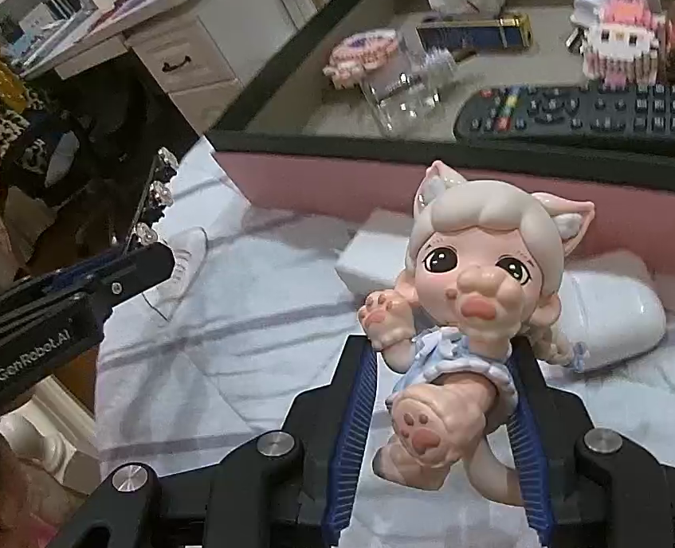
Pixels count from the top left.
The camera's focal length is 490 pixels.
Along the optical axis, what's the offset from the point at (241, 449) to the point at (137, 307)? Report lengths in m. Approximately 0.222 m.
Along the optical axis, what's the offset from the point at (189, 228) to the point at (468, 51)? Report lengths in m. Approximately -0.051 m.
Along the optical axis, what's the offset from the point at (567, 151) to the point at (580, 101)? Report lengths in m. Approximately 0.062 m.
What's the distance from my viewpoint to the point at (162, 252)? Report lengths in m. Approximately 0.231 m.
